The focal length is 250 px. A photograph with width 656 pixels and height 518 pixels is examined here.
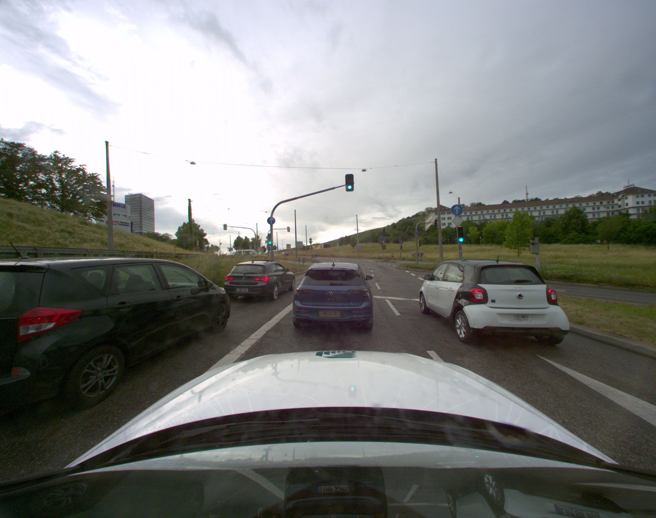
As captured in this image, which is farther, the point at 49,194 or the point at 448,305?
the point at 49,194

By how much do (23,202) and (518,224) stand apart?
69.6 m

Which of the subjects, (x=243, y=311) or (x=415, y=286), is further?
(x=415, y=286)

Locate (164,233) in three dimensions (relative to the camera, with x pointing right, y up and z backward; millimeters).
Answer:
(-45832, 6533, -67049)

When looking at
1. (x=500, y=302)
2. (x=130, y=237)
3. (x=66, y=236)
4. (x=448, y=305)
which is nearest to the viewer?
(x=500, y=302)

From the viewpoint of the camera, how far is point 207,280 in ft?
15.9

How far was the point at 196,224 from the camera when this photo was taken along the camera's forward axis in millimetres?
72101

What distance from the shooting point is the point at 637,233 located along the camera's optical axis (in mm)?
52914

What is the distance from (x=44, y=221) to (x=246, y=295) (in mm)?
31059

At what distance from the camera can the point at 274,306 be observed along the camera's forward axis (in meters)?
7.84

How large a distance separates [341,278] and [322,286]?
1.46ft

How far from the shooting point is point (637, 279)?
1315 cm

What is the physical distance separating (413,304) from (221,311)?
19.6 feet

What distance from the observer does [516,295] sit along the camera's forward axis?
4.20 metres

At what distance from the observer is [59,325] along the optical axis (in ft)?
7.82

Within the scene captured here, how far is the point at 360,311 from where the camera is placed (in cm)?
487

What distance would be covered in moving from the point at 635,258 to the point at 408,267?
1224 inches

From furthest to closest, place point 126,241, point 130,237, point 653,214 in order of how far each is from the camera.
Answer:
point 653,214
point 130,237
point 126,241

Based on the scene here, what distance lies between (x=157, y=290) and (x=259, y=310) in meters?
3.98

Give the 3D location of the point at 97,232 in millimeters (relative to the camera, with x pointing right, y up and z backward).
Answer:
(-28027, 2903, -29190)

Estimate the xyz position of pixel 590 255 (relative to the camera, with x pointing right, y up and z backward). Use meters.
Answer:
(37.70, 0.25, -35.95)

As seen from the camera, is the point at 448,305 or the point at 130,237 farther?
the point at 130,237

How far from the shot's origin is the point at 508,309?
163 inches
